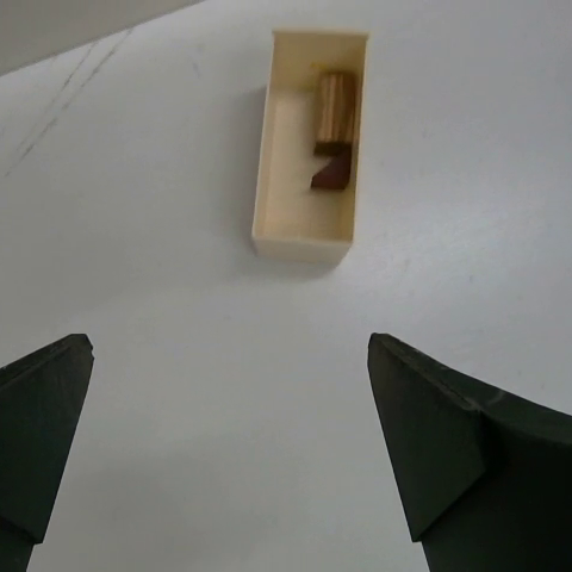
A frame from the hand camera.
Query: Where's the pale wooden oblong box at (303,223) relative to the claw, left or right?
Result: I'm going with right.
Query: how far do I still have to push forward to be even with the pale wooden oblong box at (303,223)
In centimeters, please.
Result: About 22.0 cm, forward only.
